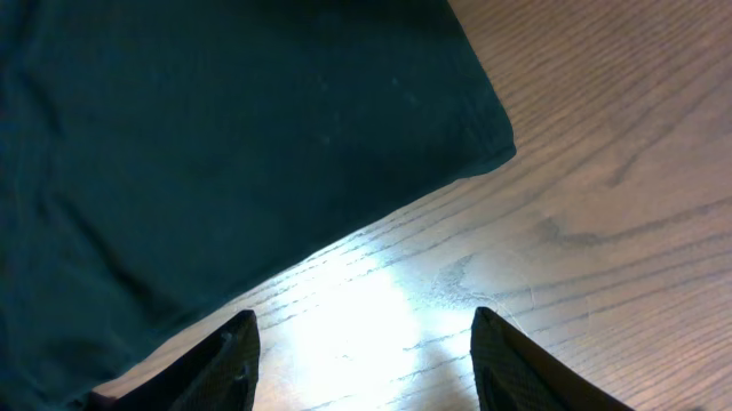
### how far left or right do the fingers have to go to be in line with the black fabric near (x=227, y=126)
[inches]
Left 3.4 in

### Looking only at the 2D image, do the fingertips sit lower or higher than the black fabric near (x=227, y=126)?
Lower

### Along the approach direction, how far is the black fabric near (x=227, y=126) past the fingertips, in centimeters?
About 15.7 cm

